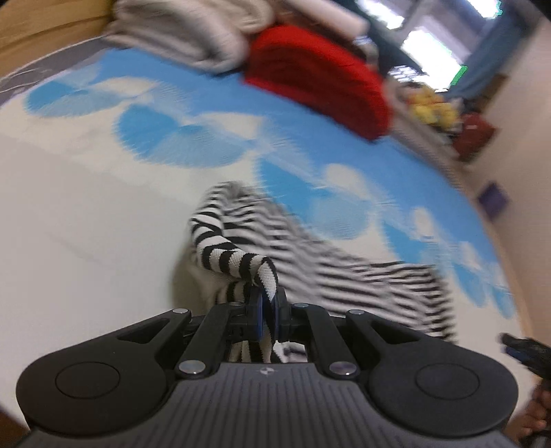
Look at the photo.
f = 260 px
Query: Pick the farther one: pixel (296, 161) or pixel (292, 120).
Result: pixel (292, 120)
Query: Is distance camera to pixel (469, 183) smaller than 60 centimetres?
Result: No.
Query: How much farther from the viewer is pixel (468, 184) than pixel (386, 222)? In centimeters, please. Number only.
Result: 79.9
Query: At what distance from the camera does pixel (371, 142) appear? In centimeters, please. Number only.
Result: 88.3
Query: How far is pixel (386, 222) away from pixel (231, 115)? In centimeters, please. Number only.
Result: 43.3
